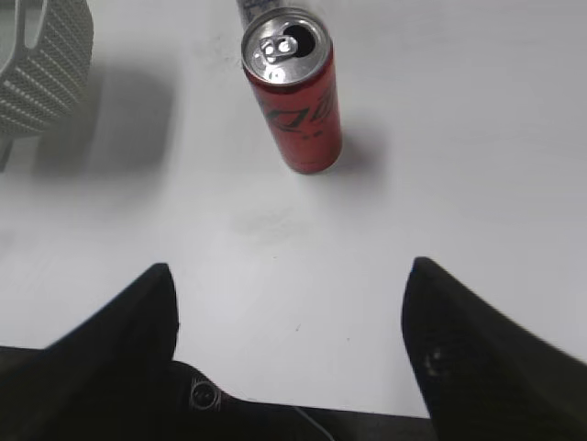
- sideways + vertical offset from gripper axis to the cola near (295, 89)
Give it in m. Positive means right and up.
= [0.006, 0.028]
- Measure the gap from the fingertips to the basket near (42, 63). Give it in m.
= 0.261
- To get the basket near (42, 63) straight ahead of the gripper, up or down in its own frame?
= up
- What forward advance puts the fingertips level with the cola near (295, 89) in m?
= 0.152
